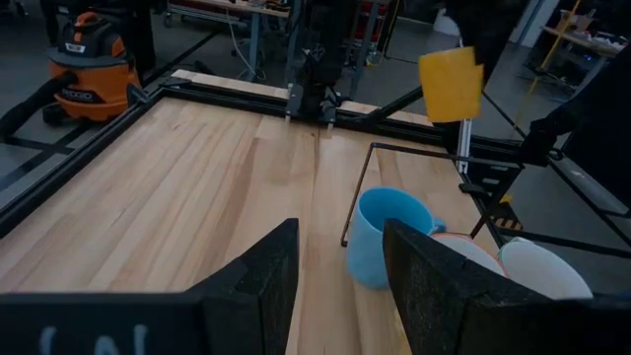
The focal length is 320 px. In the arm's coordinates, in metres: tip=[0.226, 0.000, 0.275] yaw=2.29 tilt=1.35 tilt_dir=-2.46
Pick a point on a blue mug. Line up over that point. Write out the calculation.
Blue mug: at (386, 202)
Spot straight below the gripper: below the picture
Gap right in the picture ≈ 0.106 m
Gap up in the picture ≈ 0.247 m
Picture right, in the arm's axes = (cos(yaw), sin(yaw)) = (cos(2.29), sin(2.29)) = (-0.659, 0.752)
Picture up, in the arm's axes = (-sin(yaw), cos(yaw)) = (-0.752, -0.659)
Move = gap right * picture right + gap up * picture up = 0.106 * (-0.659, 0.752) + 0.247 * (-0.752, -0.659) = (-0.256, -0.083) m
Target = tip + move = (0.226, 0.000) + (-0.256, -0.083) = (-0.030, -0.083) m
Distance to move = sqrt((-0.256)^2 + (-0.083)^2) = 0.269 m
Already lined up (within 0.02 m)? 0.269 >= 0.02, so no
